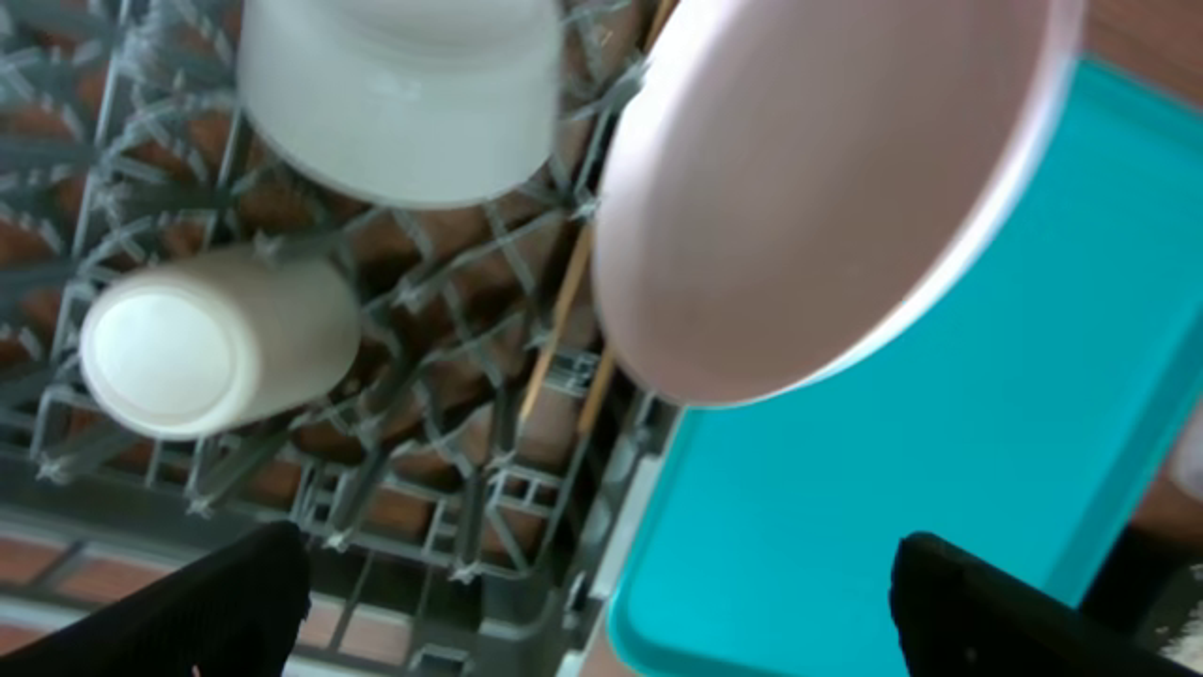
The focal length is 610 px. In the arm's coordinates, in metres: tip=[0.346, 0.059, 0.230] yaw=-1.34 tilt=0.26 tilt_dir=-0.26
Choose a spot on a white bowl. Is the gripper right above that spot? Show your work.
White bowl: pixel (833, 134)
Spot straight below the gripper: (546, 307)
Error right in the picture ≈ 0.095 m
Error up in the picture ≈ 0.076 m
Picture right, in the arm's axes = (cos(yaw), sin(yaw)) = (cos(-1.34), sin(-1.34)) = (0.229, -0.973)
Picture up, in the arm's axes = (-sin(yaw), cos(yaw)) = (0.973, 0.229)
Move = error right × picture right + error up × picture up = 0.095 × (0.229, -0.973) + 0.076 × (0.973, 0.229) = (0.096, -0.075) m
Goal = tip + move = (0.346, 0.059) + (0.096, -0.075) = (0.442, -0.016) m
Length of the move = √(0.096² + (-0.075)²) = 0.122 m
Lined up (within 0.02 m)? 0.122 ≥ 0.02, so no
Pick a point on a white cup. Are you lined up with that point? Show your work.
White cup: pixel (218, 341)
Spot straight below the gripper: (546, 307)
Error right in the picture ≈ -0.110 m
Error up in the picture ≈ 0.009 m, after correcting for the viewing angle (in raw pixels, the point is below the landing spot)
Picture right, in the arm's axes = (cos(yaw), sin(yaw)) = (cos(-1.34), sin(-1.34)) = (0.229, -0.973)
Picture up, in the arm's axes = (-sin(yaw), cos(yaw)) = (0.973, 0.229)
Move = error right × picture right + error up × picture up = -0.110 × (0.229, -0.973) + 0.009 × (0.973, 0.229) = (-0.016, 0.109) m
Goal = tip + move = (0.346, 0.059) + (-0.016, 0.109) = (0.330, 0.168) m
Length of the move = √((-0.016)² + 0.109²) = 0.110 m
Lined up (within 0.02 m)? 0.110 ≥ 0.02, so no
